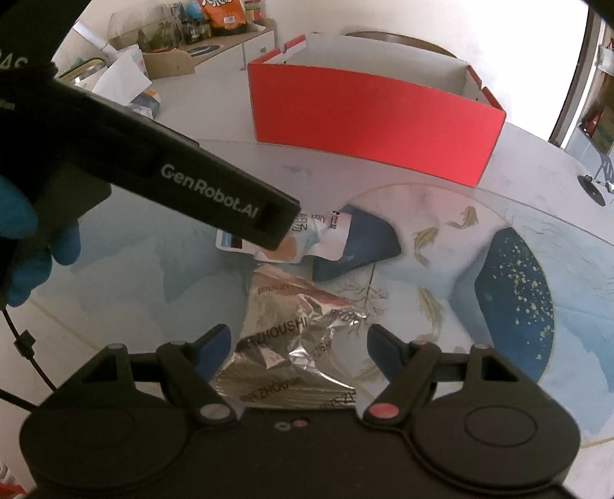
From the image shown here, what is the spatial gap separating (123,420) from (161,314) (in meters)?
0.177

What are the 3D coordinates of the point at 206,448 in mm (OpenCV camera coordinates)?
(-18, 36, 44)

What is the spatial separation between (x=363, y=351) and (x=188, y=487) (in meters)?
0.169

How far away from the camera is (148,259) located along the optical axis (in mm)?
238

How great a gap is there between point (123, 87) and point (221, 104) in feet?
0.605

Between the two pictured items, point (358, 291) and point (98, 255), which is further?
point (98, 255)

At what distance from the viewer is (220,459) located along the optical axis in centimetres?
4.2

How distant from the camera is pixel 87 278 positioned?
22.7 centimetres

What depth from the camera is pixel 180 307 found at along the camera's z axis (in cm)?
21.0

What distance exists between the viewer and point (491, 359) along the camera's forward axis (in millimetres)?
72

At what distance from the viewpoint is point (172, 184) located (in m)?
0.072

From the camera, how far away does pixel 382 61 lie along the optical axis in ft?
1.193

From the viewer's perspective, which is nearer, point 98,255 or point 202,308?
point 202,308

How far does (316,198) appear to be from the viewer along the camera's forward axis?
277mm

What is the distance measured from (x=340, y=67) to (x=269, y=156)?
23.7 centimetres

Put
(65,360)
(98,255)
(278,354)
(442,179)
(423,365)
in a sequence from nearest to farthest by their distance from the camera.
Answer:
(423,365) < (278,354) < (65,360) < (98,255) < (442,179)

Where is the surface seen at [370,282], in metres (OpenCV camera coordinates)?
(0.055, 0.016, 0.221)

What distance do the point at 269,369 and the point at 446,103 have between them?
0.896 feet

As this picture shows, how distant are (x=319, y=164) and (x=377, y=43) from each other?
0.256m

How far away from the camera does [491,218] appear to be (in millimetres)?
263

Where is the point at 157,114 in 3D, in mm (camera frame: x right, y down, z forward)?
(-263, -271, 427)

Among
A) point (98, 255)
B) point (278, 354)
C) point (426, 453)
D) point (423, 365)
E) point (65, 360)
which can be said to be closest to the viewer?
point (426, 453)

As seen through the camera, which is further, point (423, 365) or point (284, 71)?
point (284, 71)
